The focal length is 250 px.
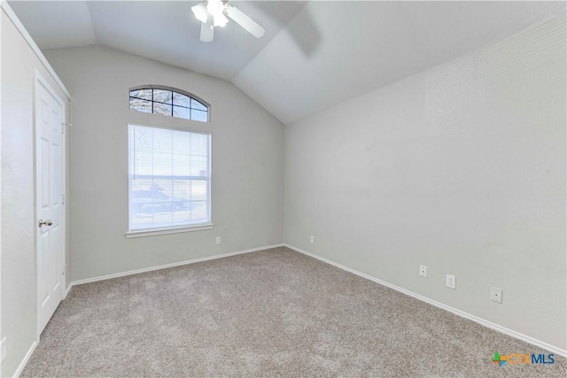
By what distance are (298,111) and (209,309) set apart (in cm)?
311

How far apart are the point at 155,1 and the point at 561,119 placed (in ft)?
11.2

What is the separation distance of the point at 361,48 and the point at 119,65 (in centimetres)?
294

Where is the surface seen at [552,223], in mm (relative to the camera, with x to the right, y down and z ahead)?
(1929, 248, 1766)

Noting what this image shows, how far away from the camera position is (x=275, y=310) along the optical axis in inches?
91.8

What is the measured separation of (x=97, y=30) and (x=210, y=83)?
4.73ft

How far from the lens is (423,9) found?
2.01m

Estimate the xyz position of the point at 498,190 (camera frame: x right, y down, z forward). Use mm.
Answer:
(1756, 14, 2012)

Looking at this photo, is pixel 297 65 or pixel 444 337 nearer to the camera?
pixel 444 337

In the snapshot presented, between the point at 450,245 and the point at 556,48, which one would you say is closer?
the point at 556,48

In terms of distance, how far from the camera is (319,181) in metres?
3.88

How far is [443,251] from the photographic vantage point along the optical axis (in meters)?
2.38

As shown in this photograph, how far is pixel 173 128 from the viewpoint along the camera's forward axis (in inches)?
138

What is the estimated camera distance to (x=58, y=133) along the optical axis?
233 cm

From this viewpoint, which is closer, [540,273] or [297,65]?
[540,273]

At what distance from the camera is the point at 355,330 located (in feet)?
6.58

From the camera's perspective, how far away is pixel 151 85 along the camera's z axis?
11.1 feet

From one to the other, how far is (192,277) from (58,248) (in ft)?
4.52

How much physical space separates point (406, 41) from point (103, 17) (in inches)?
118

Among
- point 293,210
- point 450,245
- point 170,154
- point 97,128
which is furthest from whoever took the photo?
point 293,210

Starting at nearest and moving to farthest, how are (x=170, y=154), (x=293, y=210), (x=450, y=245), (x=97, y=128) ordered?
(x=450, y=245)
(x=97, y=128)
(x=170, y=154)
(x=293, y=210)

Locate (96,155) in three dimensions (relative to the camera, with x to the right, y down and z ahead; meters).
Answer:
(-2.26, -0.41, 2.97)

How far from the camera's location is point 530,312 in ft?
6.12
